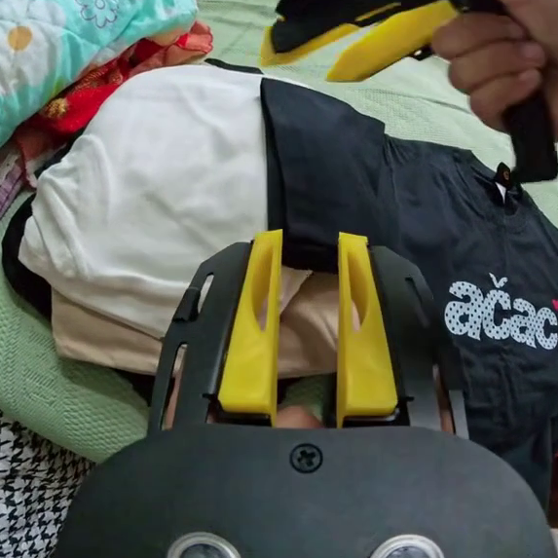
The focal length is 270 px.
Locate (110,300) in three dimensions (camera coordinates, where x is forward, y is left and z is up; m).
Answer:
(0.211, 0.144, -0.021)

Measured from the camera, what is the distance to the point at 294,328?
224 millimetres

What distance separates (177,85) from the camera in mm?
268

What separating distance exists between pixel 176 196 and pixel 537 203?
78.4 centimetres

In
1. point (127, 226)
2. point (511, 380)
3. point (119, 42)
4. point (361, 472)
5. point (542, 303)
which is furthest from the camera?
point (542, 303)

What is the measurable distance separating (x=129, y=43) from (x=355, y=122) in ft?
1.132

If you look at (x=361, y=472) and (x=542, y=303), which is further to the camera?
(x=542, y=303)

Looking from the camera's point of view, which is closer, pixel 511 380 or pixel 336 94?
pixel 511 380

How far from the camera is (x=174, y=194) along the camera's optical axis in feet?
0.727

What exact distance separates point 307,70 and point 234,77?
0.760ft

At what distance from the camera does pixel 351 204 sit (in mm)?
232

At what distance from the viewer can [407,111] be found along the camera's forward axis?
0.449 m

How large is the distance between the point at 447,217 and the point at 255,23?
0.632 metres

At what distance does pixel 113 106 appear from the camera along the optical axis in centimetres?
23.7

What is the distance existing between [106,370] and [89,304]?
78 millimetres

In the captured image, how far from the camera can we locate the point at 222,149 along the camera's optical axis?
0.773 ft

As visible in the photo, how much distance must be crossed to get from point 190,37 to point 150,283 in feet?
1.806

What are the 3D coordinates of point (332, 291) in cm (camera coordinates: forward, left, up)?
(22.8, -4.5, -1.1)

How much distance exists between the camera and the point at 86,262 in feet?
0.651

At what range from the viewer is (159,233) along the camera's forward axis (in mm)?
216

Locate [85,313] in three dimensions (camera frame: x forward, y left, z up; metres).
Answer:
(0.211, 0.173, -0.034)

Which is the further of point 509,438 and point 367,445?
point 509,438

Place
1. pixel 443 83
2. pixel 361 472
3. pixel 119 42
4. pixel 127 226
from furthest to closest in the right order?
pixel 443 83, pixel 119 42, pixel 127 226, pixel 361 472
